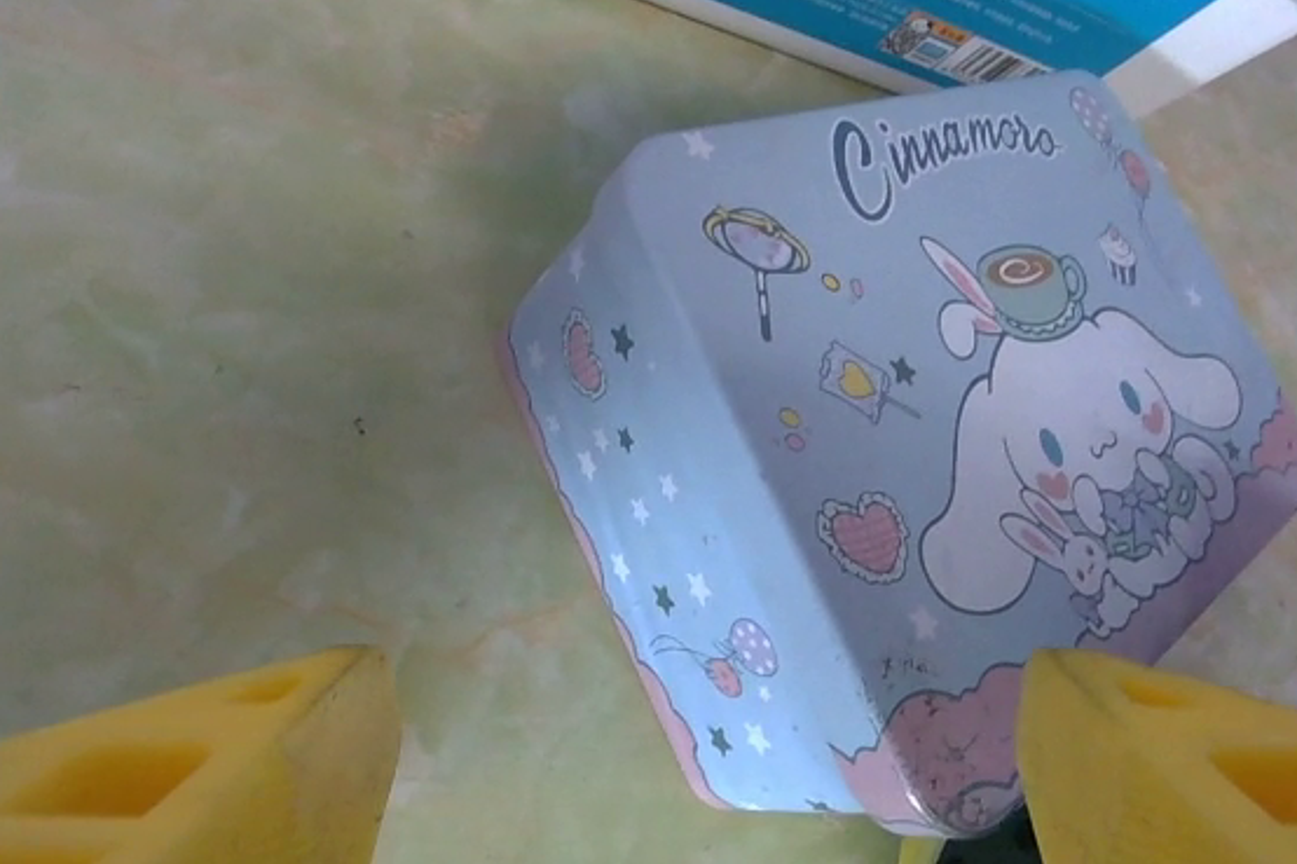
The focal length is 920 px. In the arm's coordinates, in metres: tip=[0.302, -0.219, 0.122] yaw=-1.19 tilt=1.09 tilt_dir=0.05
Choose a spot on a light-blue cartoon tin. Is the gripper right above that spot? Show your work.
Light-blue cartoon tin: at (895, 385)
Where the gripper would land: (413, 722)
Gap right in the picture ≈ 0.059 m
Gap up in the picture ≈ 0.056 m
Picture right, in the arm's axes = (cos(yaw), sin(yaw)) = (cos(-1.19), sin(-1.19)) = (0.372, -0.928)
Picture up, in the arm's axes = (-sin(yaw), cos(yaw)) = (0.928, 0.372)
Move = gap right × picture right + gap up × picture up = 0.059 × (0.372, -0.928) + 0.056 × (0.928, 0.372) = (0.074, -0.034) m
Goal = tip + move = (0.302, -0.219) + (0.074, -0.034) = (0.376, -0.253) m
Distance to move = √(0.074² + (-0.034)²) = 0.081 m
Lined up (within 0.02 m)? 0.081 ≥ 0.02, so no
